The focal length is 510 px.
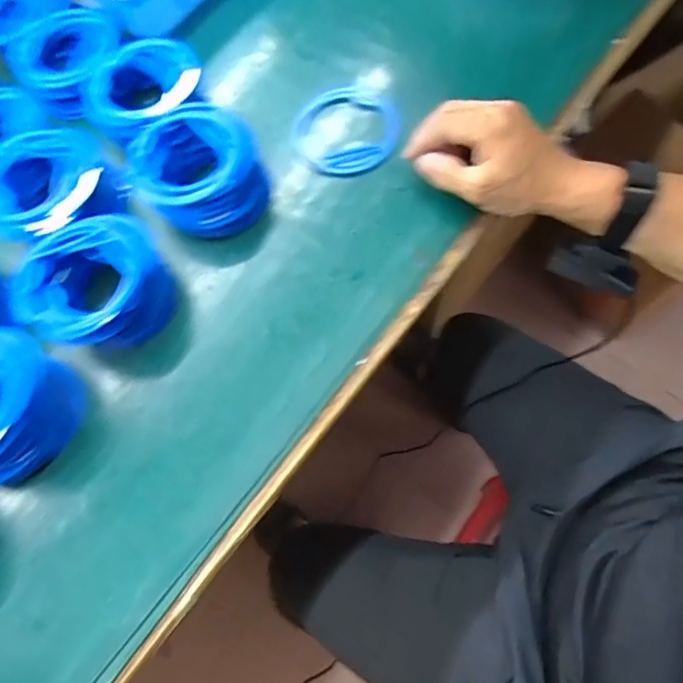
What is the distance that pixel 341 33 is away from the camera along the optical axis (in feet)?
1.742

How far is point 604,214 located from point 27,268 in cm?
45.3

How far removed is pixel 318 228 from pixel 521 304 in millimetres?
915

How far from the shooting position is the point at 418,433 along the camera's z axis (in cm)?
112.2

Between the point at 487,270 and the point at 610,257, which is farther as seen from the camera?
the point at 487,270

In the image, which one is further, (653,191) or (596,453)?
(596,453)

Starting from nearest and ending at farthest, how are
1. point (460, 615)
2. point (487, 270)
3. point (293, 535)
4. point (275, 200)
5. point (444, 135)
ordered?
point (444, 135) < point (275, 200) < point (460, 615) < point (293, 535) < point (487, 270)

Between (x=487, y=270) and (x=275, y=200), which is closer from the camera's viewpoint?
(x=275, y=200)

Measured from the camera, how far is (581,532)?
45.0 cm

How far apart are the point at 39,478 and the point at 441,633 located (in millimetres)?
395

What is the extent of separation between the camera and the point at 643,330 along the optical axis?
114.7 cm

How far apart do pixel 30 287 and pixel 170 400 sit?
0.139 meters

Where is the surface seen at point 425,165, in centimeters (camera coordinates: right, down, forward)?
(6.9, -14.5, 42.1)

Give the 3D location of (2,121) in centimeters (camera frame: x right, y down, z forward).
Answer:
(-33.1, -21.5, 50.0)

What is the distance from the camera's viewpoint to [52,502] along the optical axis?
0.394m

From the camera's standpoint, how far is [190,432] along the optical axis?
1.300 feet

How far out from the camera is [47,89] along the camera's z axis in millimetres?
493

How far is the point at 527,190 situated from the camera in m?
0.394

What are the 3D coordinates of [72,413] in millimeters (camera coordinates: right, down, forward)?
(-213, 57, 405)

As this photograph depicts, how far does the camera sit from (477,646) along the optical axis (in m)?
0.488

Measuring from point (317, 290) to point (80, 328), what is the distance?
184mm

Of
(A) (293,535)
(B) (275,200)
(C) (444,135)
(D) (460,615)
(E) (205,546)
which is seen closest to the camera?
(E) (205,546)

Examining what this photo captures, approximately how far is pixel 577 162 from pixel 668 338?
923mm
